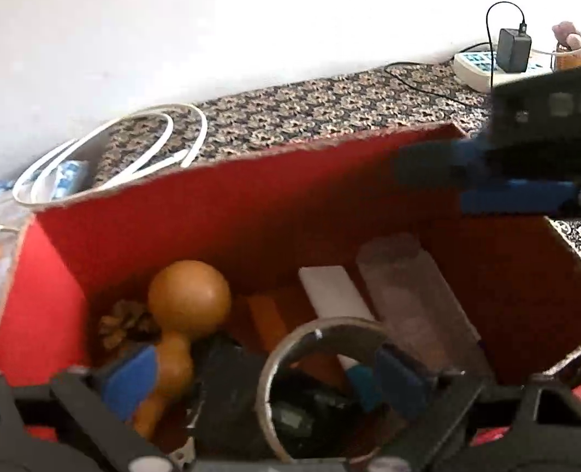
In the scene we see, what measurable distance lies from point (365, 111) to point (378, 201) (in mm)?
283

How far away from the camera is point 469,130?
47.0 cm

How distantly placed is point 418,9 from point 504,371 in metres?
0.58

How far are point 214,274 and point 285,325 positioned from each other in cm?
6.5

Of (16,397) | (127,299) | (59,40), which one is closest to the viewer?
(16,397)

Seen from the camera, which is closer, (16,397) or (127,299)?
(16,397)

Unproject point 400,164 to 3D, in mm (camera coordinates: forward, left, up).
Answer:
(127, -36, 23)

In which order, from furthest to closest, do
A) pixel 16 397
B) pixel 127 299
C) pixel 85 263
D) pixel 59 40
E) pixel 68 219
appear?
1. pixel 59 40
2. pixel 127 299
3. pixel 85 263
4. pixel 68 219
5. pixel 16 397

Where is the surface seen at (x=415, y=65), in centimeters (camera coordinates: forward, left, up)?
(62.9, -21.4, 29.1)

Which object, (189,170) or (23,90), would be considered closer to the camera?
(189,170)

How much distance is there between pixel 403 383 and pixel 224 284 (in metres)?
0.17

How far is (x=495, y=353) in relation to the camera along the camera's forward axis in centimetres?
24.4

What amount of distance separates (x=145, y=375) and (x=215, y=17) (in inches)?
21.61

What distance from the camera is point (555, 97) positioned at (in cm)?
7.6

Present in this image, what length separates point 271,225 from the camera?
27.8cm

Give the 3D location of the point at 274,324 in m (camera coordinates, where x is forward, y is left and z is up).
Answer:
(0.289, 0.011, -0.064)

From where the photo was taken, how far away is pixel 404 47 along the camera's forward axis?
619 millimetres

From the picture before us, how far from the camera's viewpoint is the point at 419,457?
62 millimetres

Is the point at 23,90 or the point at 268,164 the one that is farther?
the point at 23,90

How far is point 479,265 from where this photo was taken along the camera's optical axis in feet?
0.83

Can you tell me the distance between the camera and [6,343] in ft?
0.54

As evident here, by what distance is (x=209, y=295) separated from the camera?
0.834 ft

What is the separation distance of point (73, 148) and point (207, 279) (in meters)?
0.45
